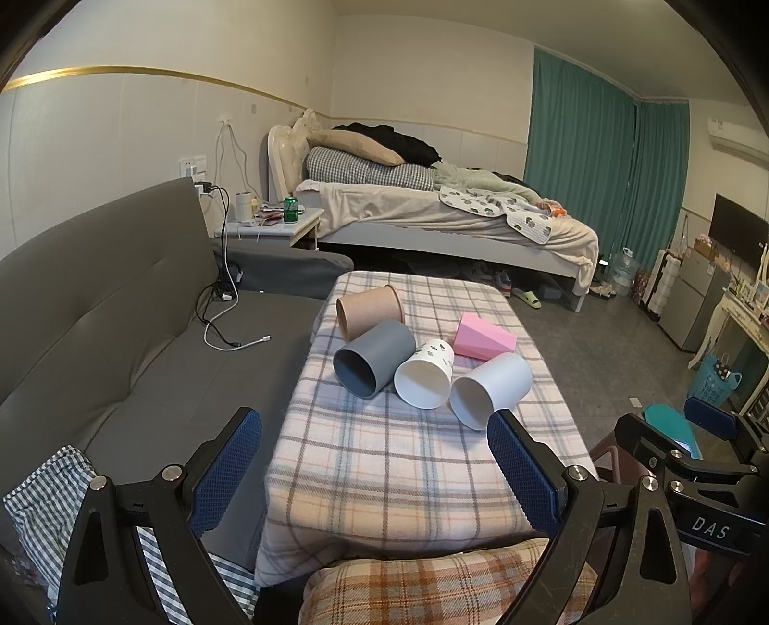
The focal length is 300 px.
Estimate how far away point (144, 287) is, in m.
0.63
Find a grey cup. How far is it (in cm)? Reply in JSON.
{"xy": [374, 358], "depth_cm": 34.7}
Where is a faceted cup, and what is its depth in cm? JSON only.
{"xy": [483, 337], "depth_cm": 42.7}
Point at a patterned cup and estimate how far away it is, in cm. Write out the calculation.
Position in the image: (425, 374)
Opposite edges: (396, 371), (451, 376)
Size in the image = √((451 - 396)² + (376 - 371)²) = 55 px
Physical size ≈ 6.8 cm
Depth = focal length · physical size / size in the image = 300 · 6.8 / 55 = 37.1 cm
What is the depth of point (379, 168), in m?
1.66
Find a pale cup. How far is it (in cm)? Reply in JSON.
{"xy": [490, 390], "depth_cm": 30.4}
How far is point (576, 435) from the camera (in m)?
0.32
